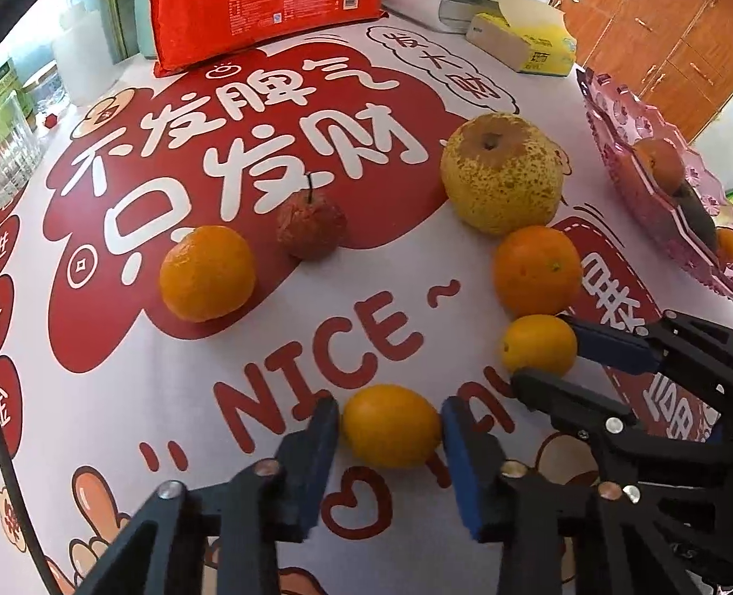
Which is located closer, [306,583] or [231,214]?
[306,583]

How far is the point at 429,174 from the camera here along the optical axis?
0.635 feet

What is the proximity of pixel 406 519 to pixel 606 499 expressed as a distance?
0.08 metres

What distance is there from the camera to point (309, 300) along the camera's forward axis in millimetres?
148

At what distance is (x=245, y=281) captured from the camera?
12.3 centimetres

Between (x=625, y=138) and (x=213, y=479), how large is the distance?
1.466 feet

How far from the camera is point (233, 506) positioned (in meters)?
0.06

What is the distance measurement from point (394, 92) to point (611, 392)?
0.27 m

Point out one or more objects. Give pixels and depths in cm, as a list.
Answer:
- small orange (391,425): 10.3 cm
- pink fruit plate (651,189): 13.9 cm

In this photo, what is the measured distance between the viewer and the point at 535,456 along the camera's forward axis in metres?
0.13

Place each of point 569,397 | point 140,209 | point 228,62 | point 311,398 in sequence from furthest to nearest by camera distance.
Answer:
point 228,62 → point 140,209 → point 311,398 → point 569,397

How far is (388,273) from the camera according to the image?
159mm

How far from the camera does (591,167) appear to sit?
0.789 ft

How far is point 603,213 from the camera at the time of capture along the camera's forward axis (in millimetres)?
213

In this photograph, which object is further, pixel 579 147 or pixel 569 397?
pixel 579 147

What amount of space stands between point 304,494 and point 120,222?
0.18 metres

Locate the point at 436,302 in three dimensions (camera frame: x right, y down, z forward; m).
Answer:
(0.033, 0.002, 0.155)

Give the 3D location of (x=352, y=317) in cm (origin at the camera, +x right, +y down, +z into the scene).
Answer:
(-0.6, 0.9, 14.7)
